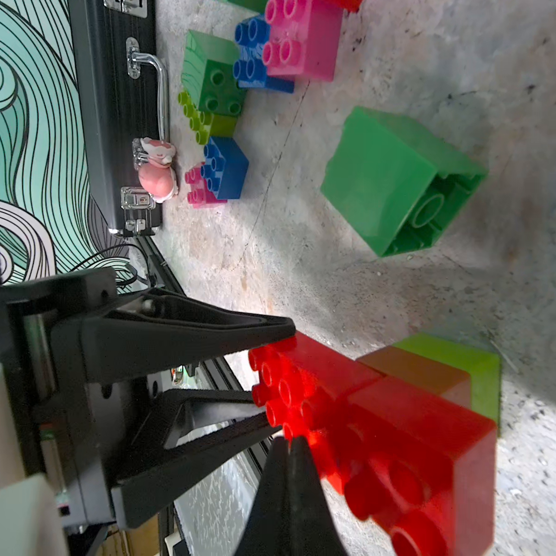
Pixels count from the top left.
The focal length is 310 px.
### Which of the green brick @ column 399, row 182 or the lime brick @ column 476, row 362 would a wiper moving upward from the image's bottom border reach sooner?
The lime brick.

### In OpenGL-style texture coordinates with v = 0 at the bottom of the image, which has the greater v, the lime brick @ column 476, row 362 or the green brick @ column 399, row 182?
The green brick.

